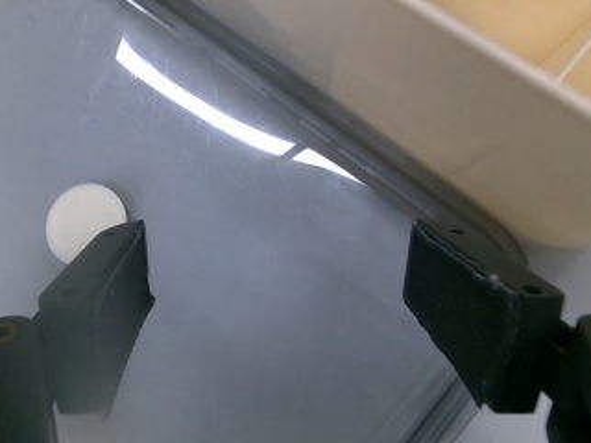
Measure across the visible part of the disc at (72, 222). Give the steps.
True span ≈ 3.4 cm
Edges: (48, 240), (114, 192)
Span in the image = √((114 - 48)² + (240 - 192)²) = 82 px
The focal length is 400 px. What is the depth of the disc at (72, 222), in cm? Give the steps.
Depth = focal length · true span / span in the image = 400 · 3.4 / 82 = 16.6 cm
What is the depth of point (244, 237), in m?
0.16
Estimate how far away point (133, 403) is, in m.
0.16
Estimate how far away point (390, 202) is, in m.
0.16
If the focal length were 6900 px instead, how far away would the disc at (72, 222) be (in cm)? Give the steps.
Depth = focal length · true span / span in the image = 6900 · 3.4 / 82 = 286.1 cm
